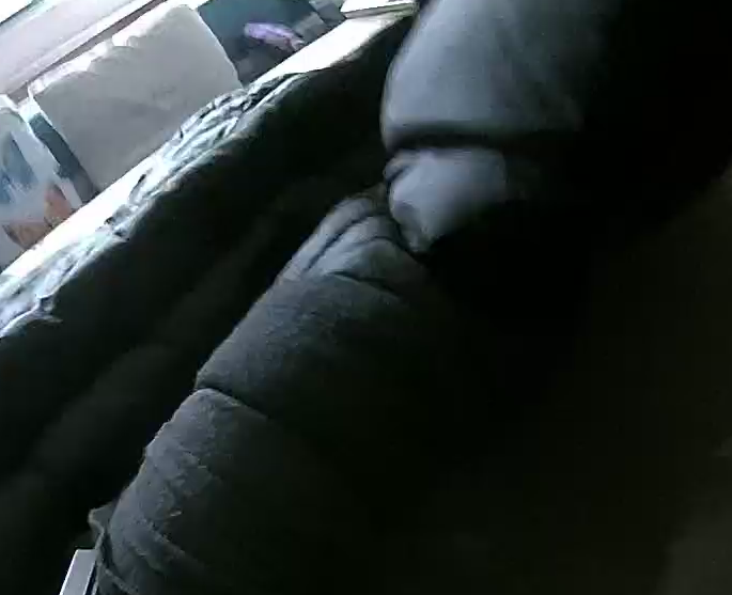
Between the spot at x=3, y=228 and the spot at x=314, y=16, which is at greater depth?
spot at x=314, y=16
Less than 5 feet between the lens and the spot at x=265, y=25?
No.
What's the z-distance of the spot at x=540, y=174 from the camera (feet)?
0.5
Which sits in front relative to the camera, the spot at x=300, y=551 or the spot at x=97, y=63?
spot at x=300, y=551
